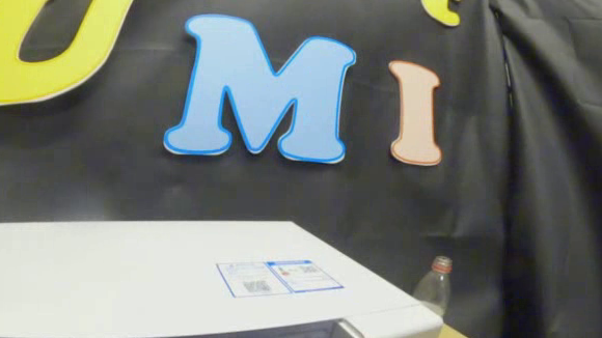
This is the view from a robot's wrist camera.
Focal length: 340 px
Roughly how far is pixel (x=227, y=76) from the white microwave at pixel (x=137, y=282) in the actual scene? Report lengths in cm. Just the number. 47.8
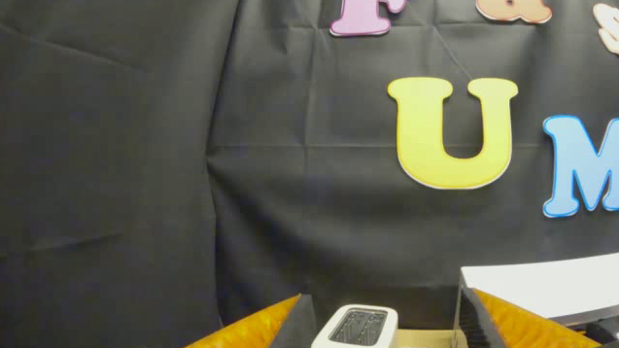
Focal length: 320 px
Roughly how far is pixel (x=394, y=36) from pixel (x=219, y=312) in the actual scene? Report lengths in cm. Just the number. 115.8
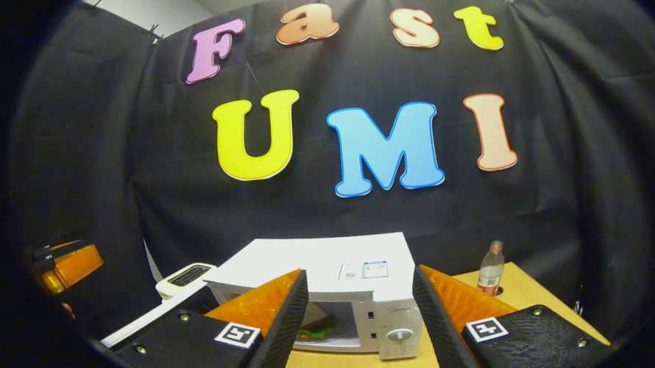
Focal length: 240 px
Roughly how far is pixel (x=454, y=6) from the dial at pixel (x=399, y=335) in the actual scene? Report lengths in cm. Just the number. 126.2
